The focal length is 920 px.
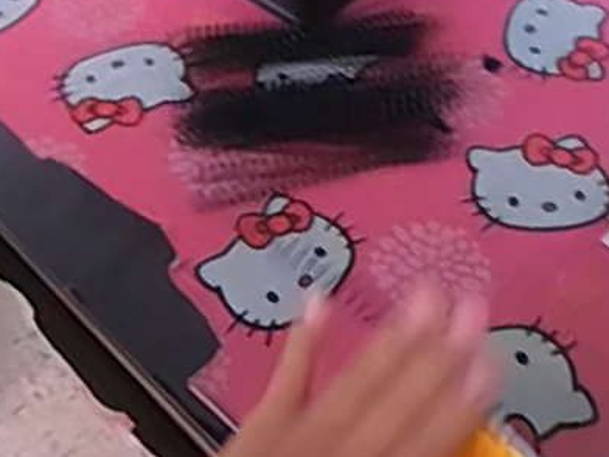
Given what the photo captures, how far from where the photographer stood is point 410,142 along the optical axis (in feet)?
1.851

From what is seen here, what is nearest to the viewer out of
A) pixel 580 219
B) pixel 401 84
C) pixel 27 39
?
pixel 580 219

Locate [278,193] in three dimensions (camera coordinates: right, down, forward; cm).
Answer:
(-1.5, -2.1, 55.0)

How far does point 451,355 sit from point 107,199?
27.0 cm

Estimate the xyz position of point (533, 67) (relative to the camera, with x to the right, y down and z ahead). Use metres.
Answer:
(0.154, -0.108, 0.599)

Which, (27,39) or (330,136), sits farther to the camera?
(27,39)

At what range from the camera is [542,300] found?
49.5 centimetres

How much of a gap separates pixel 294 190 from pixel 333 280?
0.218 feet

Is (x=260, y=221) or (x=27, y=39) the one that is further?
(x=27, y=39)

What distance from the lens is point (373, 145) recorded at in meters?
0.564

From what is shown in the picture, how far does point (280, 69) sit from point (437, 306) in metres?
0.285

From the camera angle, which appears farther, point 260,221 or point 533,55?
point 533,55

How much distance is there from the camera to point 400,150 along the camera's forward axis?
562 millimetres

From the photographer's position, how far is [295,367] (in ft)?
1.264

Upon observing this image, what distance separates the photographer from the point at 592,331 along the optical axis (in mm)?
483

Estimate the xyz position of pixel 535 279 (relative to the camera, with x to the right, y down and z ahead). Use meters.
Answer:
(0.128, 0.028, 0.502)

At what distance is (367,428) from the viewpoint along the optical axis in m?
0.371

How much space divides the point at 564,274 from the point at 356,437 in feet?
0.620

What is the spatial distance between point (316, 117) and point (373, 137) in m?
0.039

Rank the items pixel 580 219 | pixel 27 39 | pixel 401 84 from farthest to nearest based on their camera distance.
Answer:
1. pixel 27 39
2. pixel 401 84
3. pixel 580 219

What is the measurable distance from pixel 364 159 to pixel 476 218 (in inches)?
3.08

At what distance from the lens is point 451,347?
35.8 cm

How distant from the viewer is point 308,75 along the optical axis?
1.965ft
